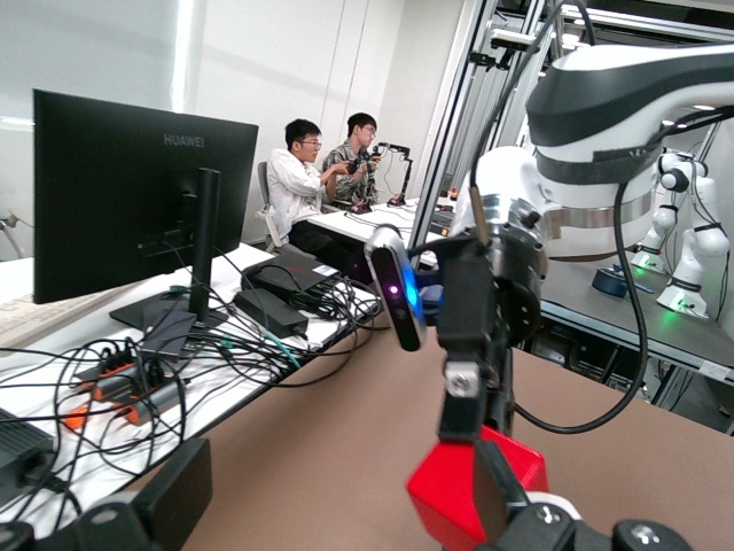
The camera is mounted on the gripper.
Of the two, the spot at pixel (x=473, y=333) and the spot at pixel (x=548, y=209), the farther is the spot at pixel (x=548, y=209).
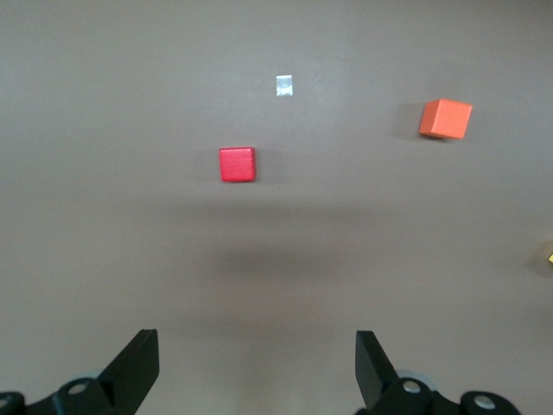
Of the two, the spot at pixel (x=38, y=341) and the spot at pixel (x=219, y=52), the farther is the spot at pixel (x=38, y=341).
